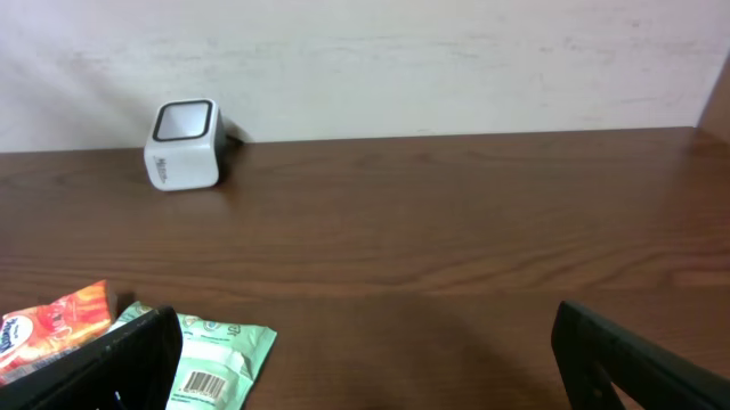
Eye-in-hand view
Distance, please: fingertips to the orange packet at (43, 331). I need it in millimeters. ~294 mm
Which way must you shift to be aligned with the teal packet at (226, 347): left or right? Left
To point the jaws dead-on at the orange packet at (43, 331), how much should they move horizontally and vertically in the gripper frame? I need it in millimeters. 232 mm left / 125 mm down
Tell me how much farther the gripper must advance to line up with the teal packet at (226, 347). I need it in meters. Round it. ~0.12 m
